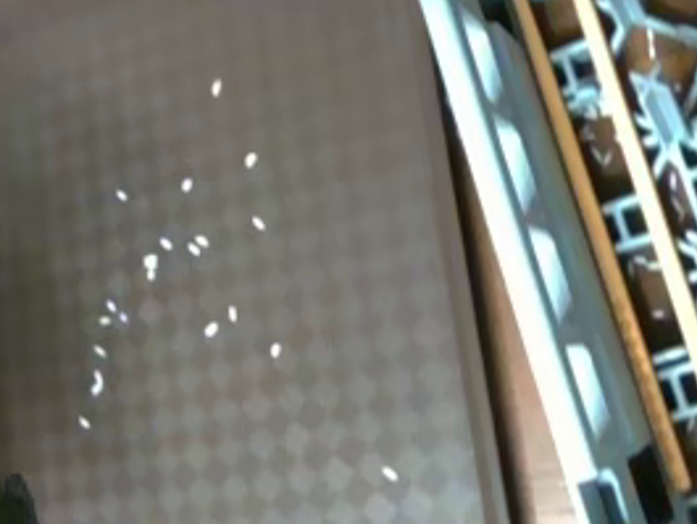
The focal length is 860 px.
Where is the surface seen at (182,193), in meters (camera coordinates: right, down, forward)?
(-0.078, -0.034, 0.433)

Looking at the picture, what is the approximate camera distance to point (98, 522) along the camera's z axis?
0.440 m

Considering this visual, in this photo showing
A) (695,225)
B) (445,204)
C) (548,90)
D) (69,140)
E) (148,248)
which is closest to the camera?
(695,225)

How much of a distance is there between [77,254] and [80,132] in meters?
0.063

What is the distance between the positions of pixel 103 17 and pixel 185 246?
13.4 cm

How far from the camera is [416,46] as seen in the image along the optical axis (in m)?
0.380

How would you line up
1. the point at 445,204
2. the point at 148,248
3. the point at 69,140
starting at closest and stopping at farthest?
the point at 445,204 → the point at 148,248 → the point at 69,140

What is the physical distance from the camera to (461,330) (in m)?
0.361

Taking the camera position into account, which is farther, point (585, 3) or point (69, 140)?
point (69, 140)

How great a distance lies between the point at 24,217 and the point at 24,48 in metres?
0.092

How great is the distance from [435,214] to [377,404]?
8.6 centimetres

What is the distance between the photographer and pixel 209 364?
0.418 meters

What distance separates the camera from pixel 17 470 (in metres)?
0.466

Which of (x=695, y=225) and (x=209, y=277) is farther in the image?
(x=209, y=277)

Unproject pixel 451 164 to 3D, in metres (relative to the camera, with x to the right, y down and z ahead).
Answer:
(0.046, -0.043, 0.369)

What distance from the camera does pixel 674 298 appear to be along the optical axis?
11.85 inches

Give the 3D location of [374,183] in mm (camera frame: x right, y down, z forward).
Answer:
(13, -36, 385)

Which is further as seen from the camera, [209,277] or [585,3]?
[209,277]

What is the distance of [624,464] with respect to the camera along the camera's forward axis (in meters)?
0.268

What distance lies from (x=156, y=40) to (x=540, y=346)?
0.942 feet

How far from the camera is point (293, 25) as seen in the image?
1.351 feet

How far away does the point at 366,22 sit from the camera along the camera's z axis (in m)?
0.394

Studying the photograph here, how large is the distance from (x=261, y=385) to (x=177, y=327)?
54 millimetres
